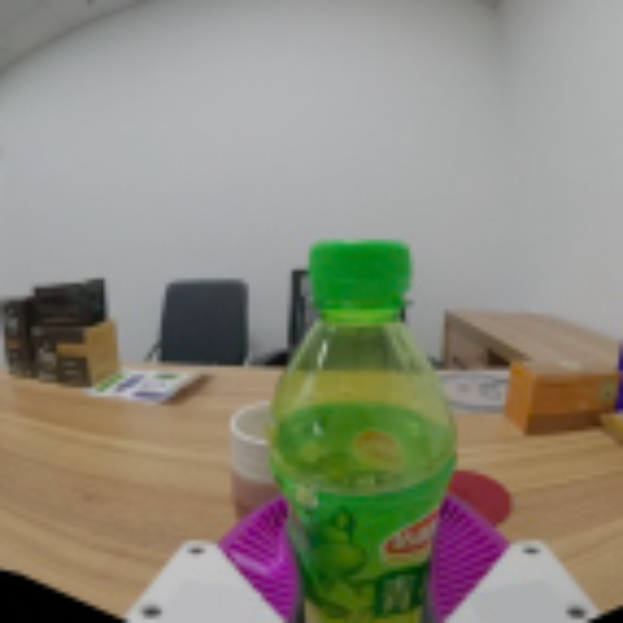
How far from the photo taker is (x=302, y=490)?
0.086 m

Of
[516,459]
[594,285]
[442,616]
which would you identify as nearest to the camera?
[442,616]

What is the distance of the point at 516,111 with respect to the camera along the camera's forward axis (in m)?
1.533

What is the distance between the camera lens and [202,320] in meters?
1.469

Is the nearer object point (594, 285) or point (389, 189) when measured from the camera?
point (594, 285)

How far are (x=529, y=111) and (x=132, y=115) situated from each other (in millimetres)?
1959

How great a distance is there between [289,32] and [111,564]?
7.005 feet

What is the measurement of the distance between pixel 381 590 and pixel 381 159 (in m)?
1.784

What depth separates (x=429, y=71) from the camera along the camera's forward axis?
1.602m

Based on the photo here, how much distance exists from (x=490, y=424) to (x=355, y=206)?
1406 millimetres

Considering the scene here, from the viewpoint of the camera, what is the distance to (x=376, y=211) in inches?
66.35

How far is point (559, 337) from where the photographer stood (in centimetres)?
93.6

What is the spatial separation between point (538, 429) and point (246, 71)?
75.28 inches

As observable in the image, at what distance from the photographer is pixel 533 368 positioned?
397 millimetres

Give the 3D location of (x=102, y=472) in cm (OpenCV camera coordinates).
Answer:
(-21.1, 15.1, 30.6)

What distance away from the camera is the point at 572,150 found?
43.97 inches

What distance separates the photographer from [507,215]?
1.679m

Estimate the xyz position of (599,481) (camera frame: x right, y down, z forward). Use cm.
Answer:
(27.7, 16.5, 26.4)

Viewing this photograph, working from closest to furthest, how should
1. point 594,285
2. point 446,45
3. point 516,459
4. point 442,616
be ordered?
point 442,616
point 516,459
point 594,285
point 446,45

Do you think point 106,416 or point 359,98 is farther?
point 359,98

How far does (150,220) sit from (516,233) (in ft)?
5.775

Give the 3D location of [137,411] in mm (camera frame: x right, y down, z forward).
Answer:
(-237, 128, 460)

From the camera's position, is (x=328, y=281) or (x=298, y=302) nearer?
(x=328, y=281)
